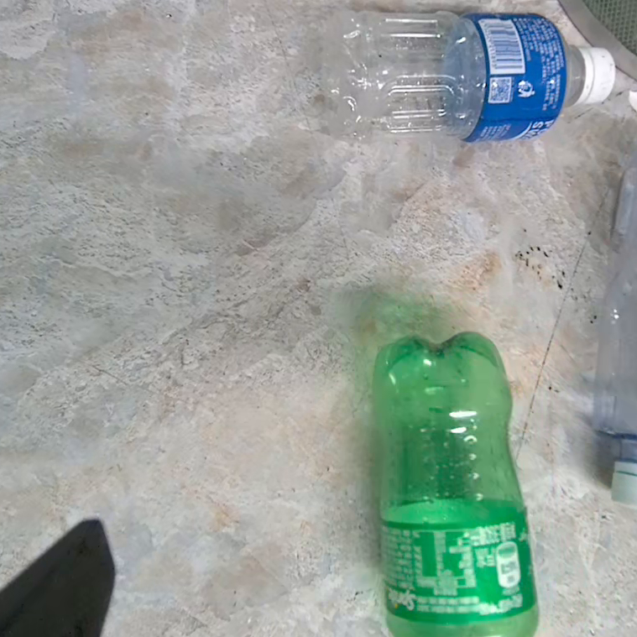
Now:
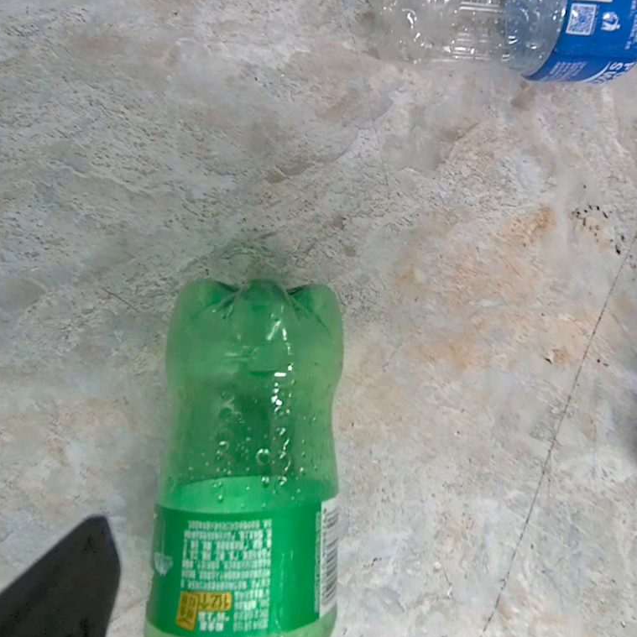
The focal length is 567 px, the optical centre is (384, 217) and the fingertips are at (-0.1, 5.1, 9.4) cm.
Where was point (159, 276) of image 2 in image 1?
[143, 350]
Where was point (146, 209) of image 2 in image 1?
[129, 290]
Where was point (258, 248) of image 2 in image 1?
[232, 316]
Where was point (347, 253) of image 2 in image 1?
[313, 312]
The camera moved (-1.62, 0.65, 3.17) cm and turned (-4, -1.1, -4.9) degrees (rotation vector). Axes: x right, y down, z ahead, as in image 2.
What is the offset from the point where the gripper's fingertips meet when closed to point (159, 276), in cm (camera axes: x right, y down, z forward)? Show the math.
In image 1: (143, 350)
Lens distortion: small, but non-square pixels can throw off triangulation
Depth by eye ≈ 23.5 cm
Right of the camera = (x − centre x) × depth ÷ focal length = (159 − 384) × 23.5 ÷ 567 = -9.3 cm
Down from the camera = (y − centre y) × depth ÷ focal length = (276 − 217) × 23.5 ÷ 567 = 2.4 cm
From the fingertips = (right, down, depth) − fingertips = (-9.3, 2.4, 23.5) − (-0.1, 5.1, 9.4) = (-9.2, -2.7, 14.1) cm
Would closing now pinch that exact spot? no
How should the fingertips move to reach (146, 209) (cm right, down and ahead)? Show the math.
In image 1: (129, 290)
Lens distortion: small, but non-square pixels can throw off triangulation
Depth by eye ≈ 23.9 cm
Right of the camera = (x − centre x) × depth ÷ focal length = (146 − 384) × 23.9 ÷ 567 = -10.0 cm
Down from the camera = (y − centre y) × depth ÷ focal length = (209 − 217) × 23.9 ÷ 567 = -0.3 cm
From the fingertips = (right, down, depth) − fingertips = (-10.0, -0.3, 23.9) − (-0.1, 5.1, 9.4) = (-9.9, -5.4, 14.5) cm
Would closing now pinch that exact spot? no
